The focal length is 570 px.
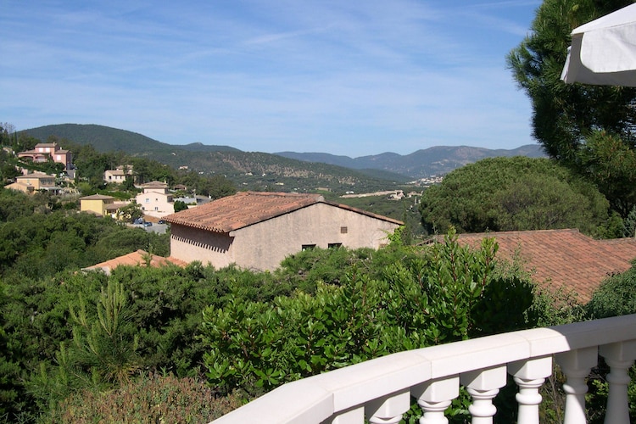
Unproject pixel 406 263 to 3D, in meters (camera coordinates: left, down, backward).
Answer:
(-1.24, 0.72, -8.00)

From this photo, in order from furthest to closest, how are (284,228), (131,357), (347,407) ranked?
(284,228) > (131,357) > (347,407)

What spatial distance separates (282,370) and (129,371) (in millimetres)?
2215

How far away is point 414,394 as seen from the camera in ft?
5.81

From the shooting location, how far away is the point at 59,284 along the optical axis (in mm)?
7250

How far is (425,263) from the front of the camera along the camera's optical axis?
426 centimetres

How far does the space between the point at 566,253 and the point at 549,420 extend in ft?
44.3

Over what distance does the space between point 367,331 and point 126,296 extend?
3.33m

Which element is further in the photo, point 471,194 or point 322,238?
point 471,194

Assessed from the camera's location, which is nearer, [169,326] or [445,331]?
[445,331]

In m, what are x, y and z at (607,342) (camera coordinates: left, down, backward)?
(-1.09, 0.49, -2.15)

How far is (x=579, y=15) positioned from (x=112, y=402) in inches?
216

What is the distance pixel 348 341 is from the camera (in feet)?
12.1

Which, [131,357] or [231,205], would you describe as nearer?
[131,357]

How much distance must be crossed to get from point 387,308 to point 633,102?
11.9 feet

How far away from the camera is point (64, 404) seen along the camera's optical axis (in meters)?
4.38

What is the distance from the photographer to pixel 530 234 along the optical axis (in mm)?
16453

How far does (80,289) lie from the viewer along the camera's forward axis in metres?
6.85

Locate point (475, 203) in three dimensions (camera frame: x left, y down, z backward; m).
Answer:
(-7.90, -0.45, -28.70)

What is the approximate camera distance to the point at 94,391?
4.48 metres

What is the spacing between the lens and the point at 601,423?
2.84 m

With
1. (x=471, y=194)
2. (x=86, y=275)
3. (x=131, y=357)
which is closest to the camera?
(x=131, y=357)

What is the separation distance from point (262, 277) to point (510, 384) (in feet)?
15.6
